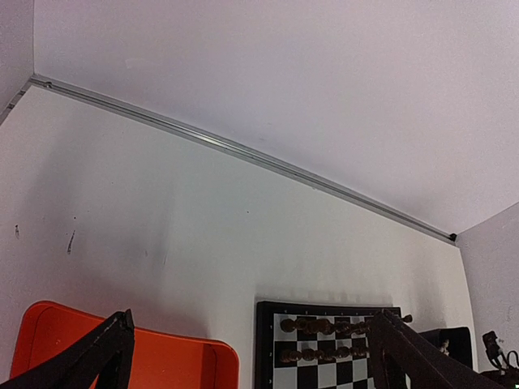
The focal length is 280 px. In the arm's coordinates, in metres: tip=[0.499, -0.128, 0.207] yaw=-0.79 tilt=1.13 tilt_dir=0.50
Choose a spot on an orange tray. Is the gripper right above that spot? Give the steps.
Orange tray: pixel (168, 361)
Going straight down, the gripper lands at: (151, 342)
Offset right in the image: about 0.019 m
Offset up in the image: about -0.018 m
Image right, in the arm's axes = (cos(yaw), sin(yaw)) = (cos(-0.79), sin(-0.79)) = (0.704, -0.710)
Image up, in the arm's axes = (-sin(yaw), cos(yaw)) = (0.710, 0.704)
Move = offset right * image right + offset up * image up = 0.019 * (0.704, -0.710) + (-0.018) * (0.710, 0.704) = (0.001, -0.026) m
New position = tip + move = (0.499, -0.128) + (0.001, -0.026) = (0.500, -0.154) m
Length of the move = sqrt(0.001^2 + (-0.026)^2) = 0.026 m
Lined up (within 0.02 m)? 0.026 >= 0.02, so no
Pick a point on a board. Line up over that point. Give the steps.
Board: pixel (345, 373)
Going straight down, the gripper lands at: (151, 342)
Offset right in the image: about 0.243 m
Offset up in the image: about -0.037 m
Image right, in the arm's axes = (cos(yaw), sin(yaw)) = (cos(-0.79), sin(-0.79)) = (0.704, -0.710)
Image up, in the arm's axes = (-sin(yaw), cos(yaw)) = (0.710, 0.704)
Move = offset right * image right + offset up * image up = 0.243 * (0.704, -0.710) + (-0.037) * (0.710, 0.704) = (0.145, -0.199) m
New position = tip + move = (0.499, -0.128) + (0.145, -0.199) = (0.644, -0.327) m
Length of the move = sqrt(0.145^2 + (-0.199)^2) = 0.246 m
Lined up before moving (within 0.02 m)? 0.246 >= 0.02, so no
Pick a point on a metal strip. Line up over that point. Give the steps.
Metal strip: pixel (168, 125)
Going straight down, the gripper lands at: (151, 342)
Offset right in the image: about -0.028 m, after correcting for the viewing angle (in raw pixels, the point is right of the landing spot)
Offset up in the image: about 0.293 m
Image right, in the arm's axes = (cos(yaw), sin(yaw)) = (cos(-0.79), sin(-0.79)) = (0.704, -0.710)
Image up, in the arm's axes = (-sin(yaw), cos(yaw)) = (0.710, 0.704)
Move = offset right * image right + offset up * image up = -0.028 * (0.704, -0.710) + 0.293 * (0.710, 0.704) = (0.188, 0.226) m
New position = tip + move = (0.499, -0.128) + (0.188, 0.226) = (0.687, 0.098) m
Length of the move = sqrt(0.188^2 + 0.226^2) = 0.294 m
Lined up before moving (within 0.02 m)? 0.294 >= 0.02, so no
